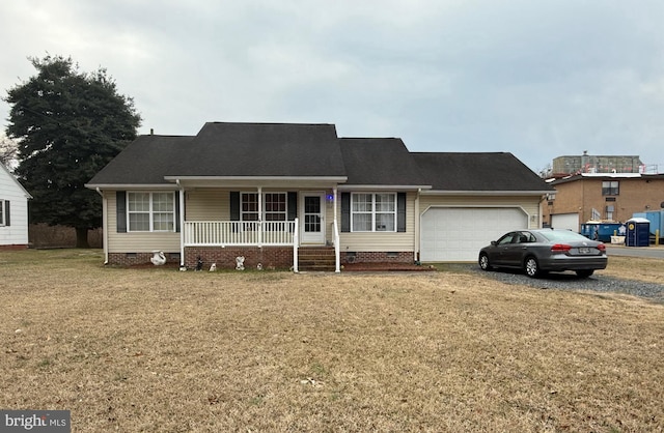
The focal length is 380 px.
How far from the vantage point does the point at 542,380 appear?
145 inches

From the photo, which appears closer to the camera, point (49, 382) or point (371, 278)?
point (49, 382)

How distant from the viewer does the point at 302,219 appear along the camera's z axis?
13930 millimetres

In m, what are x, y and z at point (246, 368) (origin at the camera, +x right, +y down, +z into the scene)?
(-0.89, 1.57, 3.96)

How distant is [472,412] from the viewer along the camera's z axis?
3.08 m

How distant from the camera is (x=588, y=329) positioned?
538 centimetres

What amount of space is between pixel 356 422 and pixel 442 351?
6.27ft

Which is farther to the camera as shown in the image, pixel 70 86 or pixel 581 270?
pixel 70 86

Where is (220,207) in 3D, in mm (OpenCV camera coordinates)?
(-4034, -319, 13844)

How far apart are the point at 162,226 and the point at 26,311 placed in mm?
7705

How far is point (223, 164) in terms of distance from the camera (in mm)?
12859

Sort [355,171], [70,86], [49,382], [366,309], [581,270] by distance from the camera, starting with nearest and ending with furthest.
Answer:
[49,382] → [366,309] → [581,270] → [355,171] → [70,86]

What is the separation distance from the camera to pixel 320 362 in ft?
13.6

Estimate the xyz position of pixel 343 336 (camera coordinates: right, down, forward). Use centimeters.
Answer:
(16, 159, 507)

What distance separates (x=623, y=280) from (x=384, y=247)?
694cm

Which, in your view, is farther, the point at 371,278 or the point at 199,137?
the point at 199,137

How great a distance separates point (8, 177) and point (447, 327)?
79.0 ft

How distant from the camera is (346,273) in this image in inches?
444

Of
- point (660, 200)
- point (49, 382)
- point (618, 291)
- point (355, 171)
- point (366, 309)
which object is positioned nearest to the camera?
point (49, 382)

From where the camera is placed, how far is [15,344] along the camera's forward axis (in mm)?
4660

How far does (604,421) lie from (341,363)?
2.32m

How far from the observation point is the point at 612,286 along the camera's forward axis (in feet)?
30.1

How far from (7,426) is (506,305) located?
273 inches
